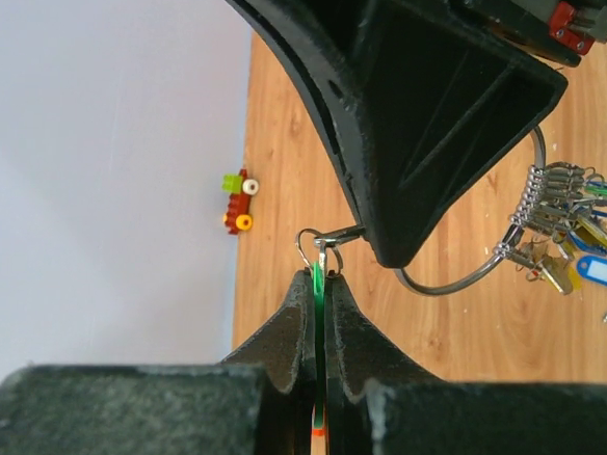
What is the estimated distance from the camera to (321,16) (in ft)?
0.306

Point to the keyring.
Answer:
(459, 284)

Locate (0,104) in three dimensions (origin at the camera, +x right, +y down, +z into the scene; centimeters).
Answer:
(-41.8, -17.0, 63.5)

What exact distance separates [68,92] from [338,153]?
68.5 centimetres

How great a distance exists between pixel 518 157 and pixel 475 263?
0.400 ft

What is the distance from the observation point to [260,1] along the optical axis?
0.085 meters

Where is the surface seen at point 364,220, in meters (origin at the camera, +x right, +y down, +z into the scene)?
(0.020, -0.002, 0.147)

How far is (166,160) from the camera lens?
30.91 inches

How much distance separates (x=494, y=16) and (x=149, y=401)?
3.94 inches

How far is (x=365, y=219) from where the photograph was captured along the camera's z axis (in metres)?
0.145

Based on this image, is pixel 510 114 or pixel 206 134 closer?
pixel 510 114

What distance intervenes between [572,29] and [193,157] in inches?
30.10

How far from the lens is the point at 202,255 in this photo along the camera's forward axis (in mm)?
819

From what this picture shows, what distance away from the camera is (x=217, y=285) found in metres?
0.837

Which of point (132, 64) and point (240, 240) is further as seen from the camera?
point (240, 240)

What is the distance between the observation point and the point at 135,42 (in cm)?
75.9

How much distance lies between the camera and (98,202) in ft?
2.333

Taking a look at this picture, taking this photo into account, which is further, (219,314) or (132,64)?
(219,314)
